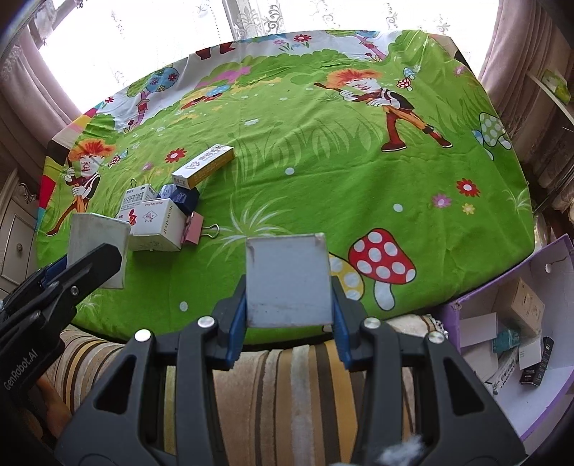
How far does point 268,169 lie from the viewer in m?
0.249

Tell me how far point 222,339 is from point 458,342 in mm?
185

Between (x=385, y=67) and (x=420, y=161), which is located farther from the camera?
(x=385, y=67)

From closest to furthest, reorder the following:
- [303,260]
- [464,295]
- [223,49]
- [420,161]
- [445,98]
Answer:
[303,260] → [464,295] → [420,161] → [445,98] → [223,49]

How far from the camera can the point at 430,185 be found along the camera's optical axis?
0.210m

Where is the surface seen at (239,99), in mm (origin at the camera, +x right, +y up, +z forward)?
(-93, 227, 352)

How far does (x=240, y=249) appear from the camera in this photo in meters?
0.206

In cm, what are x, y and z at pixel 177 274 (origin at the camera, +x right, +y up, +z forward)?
(-11.7, -5.3, 20.2)

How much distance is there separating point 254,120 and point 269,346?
0.976 feet

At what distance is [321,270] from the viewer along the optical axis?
0.100 metres

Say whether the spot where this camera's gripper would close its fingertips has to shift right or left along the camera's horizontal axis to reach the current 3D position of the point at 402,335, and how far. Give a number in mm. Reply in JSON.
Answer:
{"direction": "right", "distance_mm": 42}

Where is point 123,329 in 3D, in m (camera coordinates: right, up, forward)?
(-0.192, -0.123, 0.176)

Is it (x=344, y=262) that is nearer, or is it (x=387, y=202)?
(x=344, y=262)

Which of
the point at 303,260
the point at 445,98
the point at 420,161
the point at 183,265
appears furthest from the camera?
the point at 445,98

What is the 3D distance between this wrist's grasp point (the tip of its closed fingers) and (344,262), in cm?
7.1

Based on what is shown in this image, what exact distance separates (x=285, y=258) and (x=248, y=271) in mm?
19

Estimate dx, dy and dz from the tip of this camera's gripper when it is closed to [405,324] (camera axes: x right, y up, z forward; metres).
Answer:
(0.085, -0.039, 0.008)

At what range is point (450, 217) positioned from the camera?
187 mm

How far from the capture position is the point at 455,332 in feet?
0.430

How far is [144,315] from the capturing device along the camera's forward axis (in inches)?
7.21

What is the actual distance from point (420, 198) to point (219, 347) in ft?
0.731

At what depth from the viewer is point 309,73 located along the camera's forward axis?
372 millimetres

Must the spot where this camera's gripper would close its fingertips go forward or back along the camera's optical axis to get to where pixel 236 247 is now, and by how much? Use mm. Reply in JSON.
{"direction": "forward", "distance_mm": 78}

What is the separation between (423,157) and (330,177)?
0.125 m

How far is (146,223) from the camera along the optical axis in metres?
0.186

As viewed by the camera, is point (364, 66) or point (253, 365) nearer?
point (253, 365)

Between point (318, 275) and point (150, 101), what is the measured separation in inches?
23.92
